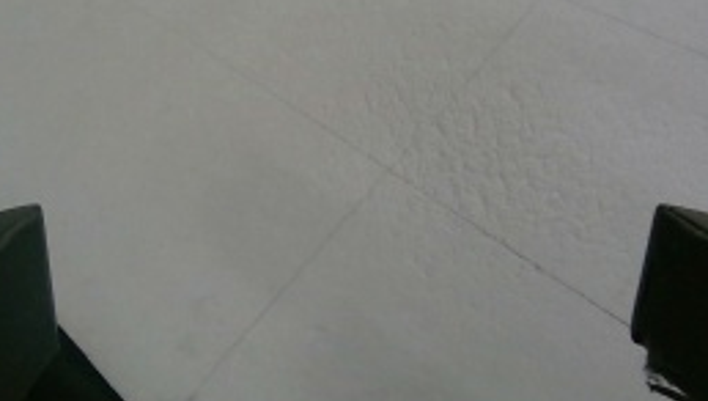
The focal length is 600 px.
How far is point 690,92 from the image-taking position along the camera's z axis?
199mm

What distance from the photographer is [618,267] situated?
0.582ft

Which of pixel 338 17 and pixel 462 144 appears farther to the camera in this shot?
pixel 338 17

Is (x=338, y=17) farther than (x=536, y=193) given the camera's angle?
Yes

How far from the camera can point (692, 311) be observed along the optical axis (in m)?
0.089

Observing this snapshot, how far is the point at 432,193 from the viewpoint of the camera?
0.194 metres

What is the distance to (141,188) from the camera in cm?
20.7

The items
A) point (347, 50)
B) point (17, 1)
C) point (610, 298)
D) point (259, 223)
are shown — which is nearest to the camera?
point (610, 298)

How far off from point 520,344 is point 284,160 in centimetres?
9.4

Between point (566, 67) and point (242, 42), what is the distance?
11.8 centimetres

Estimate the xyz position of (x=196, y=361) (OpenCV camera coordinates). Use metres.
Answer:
(-0.048, 0.049, 0.178)

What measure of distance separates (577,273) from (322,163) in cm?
8.5

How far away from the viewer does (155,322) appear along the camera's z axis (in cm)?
18.5

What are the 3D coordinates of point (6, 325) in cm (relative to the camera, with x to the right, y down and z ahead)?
(-4.5, 1.6, 7.2)

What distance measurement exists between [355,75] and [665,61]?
10.1 centimetres

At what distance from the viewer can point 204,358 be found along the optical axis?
17.8cm

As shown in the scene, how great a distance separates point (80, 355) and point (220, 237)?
58mm

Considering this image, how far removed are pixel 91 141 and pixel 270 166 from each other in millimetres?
73

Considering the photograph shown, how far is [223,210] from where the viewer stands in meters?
0.199

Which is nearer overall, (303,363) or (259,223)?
(303,363)

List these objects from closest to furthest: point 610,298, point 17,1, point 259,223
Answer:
point 610,298 < point 259,223 < point 17,1

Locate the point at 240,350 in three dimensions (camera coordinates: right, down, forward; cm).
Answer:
(-3.5, 4.5, 17.8)

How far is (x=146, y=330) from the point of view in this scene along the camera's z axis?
184 millimetres
